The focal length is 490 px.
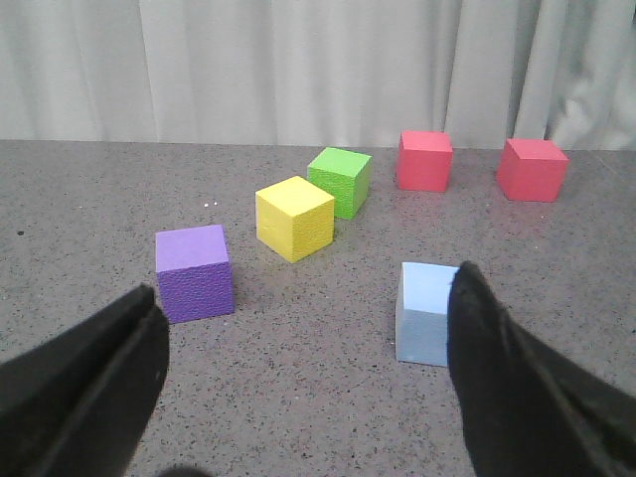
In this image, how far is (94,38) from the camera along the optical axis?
2.229 ft

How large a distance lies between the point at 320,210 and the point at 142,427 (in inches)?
16.36

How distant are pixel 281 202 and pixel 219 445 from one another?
0.239m

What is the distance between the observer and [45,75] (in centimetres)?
70.8

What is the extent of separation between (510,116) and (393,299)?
431 millimetres

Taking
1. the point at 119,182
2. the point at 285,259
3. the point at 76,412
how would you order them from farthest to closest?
the point at 119,182 > the point at 285,259 > the point at 76,412

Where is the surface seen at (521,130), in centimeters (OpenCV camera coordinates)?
(31.5, -13.3, 76.3)

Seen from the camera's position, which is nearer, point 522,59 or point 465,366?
point 465,366

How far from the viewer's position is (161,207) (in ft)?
1.979

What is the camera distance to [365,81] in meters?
0.716

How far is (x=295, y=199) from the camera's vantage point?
20.03 inches

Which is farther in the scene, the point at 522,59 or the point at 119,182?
the point at 522,59

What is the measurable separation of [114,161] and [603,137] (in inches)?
29.53

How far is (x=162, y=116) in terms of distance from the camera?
0.738 meters

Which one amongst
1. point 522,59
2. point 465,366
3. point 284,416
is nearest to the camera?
point 465,366

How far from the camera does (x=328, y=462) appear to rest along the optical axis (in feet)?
1.097

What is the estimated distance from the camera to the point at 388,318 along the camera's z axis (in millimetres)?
451

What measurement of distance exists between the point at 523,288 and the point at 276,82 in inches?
17.31

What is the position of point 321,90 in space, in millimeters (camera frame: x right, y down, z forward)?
(4, -186, 723)

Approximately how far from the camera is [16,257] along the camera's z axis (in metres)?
0.511

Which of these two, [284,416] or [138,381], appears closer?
[138,381]

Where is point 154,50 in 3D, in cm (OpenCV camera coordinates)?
(-23.0, -23.3, 68.7)

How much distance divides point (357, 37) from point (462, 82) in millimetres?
167
